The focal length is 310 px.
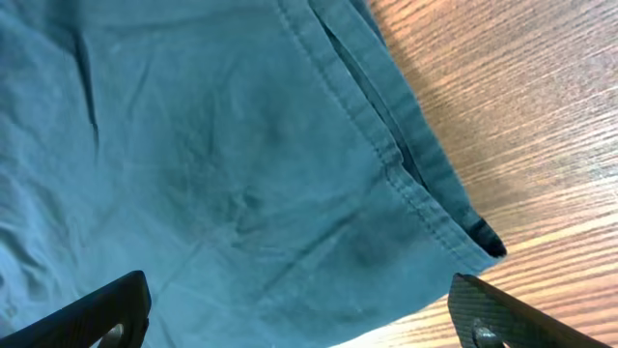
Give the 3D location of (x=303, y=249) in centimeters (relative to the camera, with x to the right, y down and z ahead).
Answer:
(-0.1, 4.6, 18.7)

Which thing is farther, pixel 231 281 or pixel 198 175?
pixel 231 281

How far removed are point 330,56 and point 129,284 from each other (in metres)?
0.122

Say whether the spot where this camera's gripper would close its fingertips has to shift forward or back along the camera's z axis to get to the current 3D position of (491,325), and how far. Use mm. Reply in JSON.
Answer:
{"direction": "back", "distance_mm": 19}

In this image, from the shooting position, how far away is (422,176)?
154mm

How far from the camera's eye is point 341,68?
0.487ft

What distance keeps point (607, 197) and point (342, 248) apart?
0.415 ft

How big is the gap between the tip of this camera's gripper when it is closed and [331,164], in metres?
0.082

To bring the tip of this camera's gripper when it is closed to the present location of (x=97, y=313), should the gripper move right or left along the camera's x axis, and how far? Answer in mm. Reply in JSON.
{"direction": "left", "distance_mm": 47}

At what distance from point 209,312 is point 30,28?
216mm

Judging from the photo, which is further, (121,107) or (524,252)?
(121,107)

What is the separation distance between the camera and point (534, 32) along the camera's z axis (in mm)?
127

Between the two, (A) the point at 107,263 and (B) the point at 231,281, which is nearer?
(B) the point at 231,281

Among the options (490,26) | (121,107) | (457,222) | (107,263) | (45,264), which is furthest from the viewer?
(45,264)

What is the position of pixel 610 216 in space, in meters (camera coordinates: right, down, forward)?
(0.140, 0.020, 0.143)

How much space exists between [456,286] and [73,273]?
11.89 inches

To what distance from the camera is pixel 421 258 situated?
166 millimetres

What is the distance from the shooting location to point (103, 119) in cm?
19.6

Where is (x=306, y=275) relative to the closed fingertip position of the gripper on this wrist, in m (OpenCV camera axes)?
(0.000, 0.029, 0.098)

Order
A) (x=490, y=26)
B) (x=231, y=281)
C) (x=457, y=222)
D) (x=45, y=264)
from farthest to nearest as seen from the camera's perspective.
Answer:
(x=45, y=264) > (x=231, y=281) > (x=457, y=222) > (x=490, y=26)

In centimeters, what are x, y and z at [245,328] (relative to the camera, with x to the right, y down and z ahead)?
(-4.4, 11.3, 22.8)

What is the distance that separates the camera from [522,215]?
0.503ft

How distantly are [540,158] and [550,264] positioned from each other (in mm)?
58

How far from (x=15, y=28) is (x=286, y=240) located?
0.207 m

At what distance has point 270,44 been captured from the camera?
152mm

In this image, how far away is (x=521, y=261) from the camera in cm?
16.1

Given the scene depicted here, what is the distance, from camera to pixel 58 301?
0.935 ft
